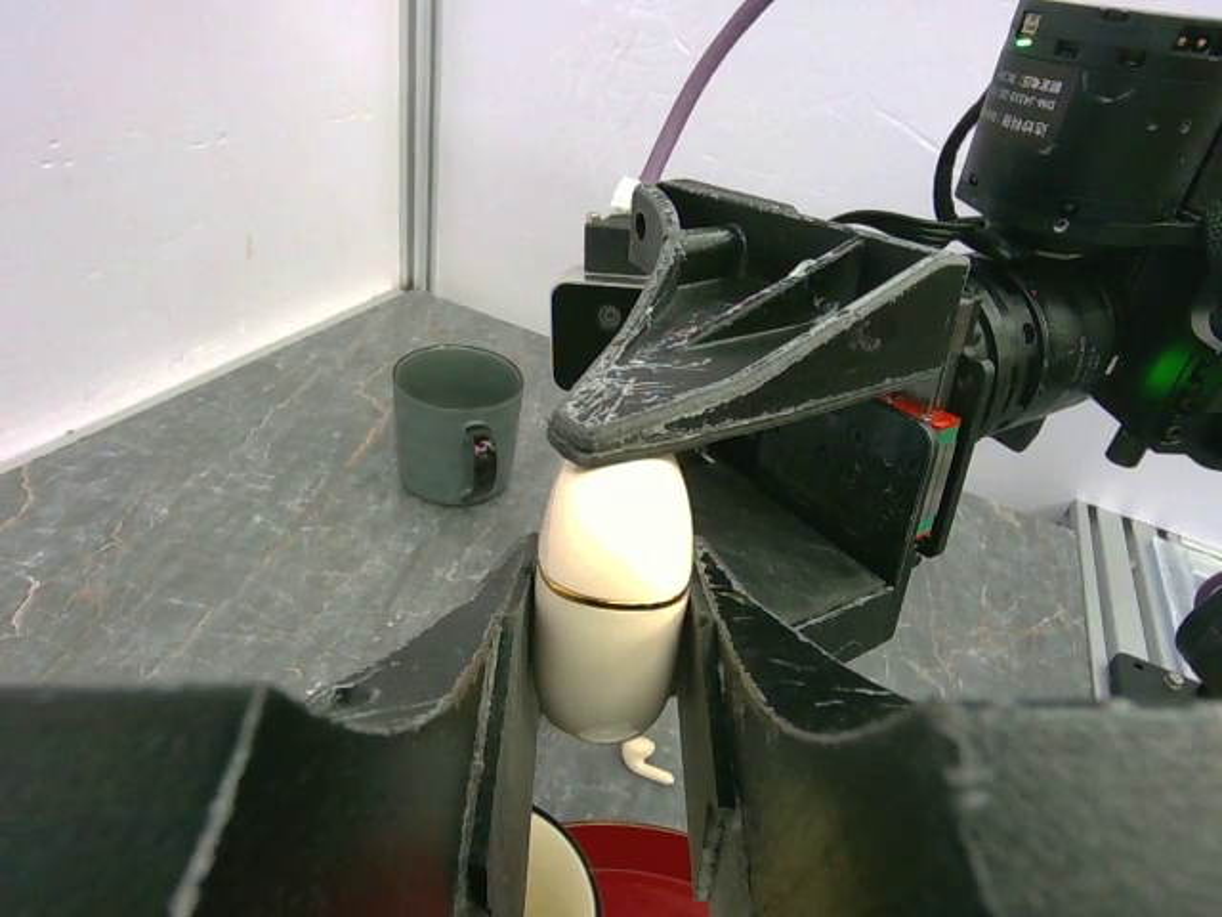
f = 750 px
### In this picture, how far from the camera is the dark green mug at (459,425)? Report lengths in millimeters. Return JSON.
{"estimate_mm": 488}

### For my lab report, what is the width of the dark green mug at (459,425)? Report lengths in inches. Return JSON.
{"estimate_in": 3.3}

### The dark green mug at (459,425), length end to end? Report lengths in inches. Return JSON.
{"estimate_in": 4.7}

